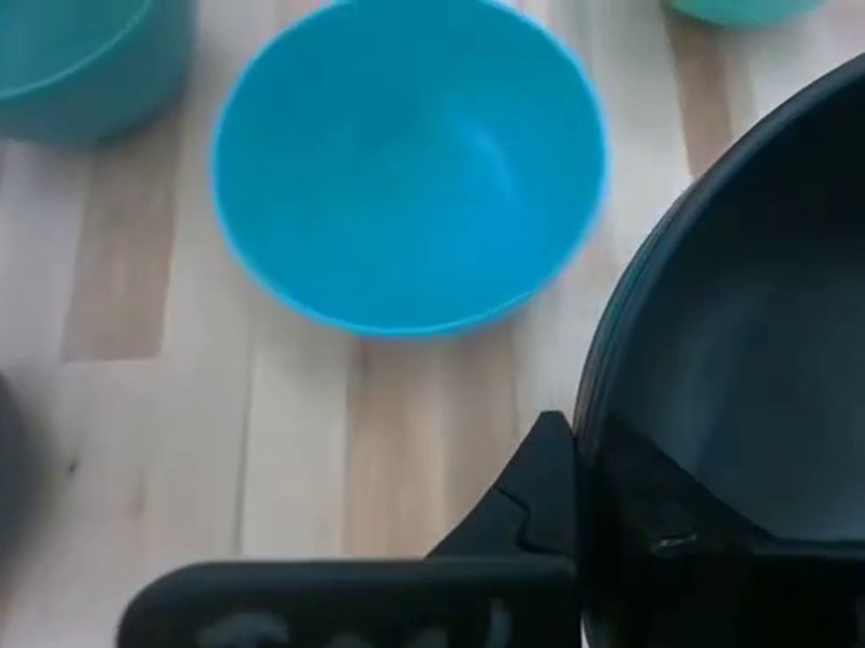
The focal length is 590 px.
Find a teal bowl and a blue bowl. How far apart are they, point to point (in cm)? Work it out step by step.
Teal bowl: at (70, 81), depth: about 23.3 cm
Blue bowl: at (409, 152), depth: about 29.1 cm
Difference across the image: about 12.7 cm
Depth difference = 29.1 - 23.3 = 5.8 cm
Distance = sqrt(difference across the image^2 + depth difference^2) = sqrt(12.7^2 + 5.8^2) = 14.0 cm
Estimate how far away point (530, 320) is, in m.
0.28
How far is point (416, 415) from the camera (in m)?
0.27
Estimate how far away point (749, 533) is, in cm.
6.3
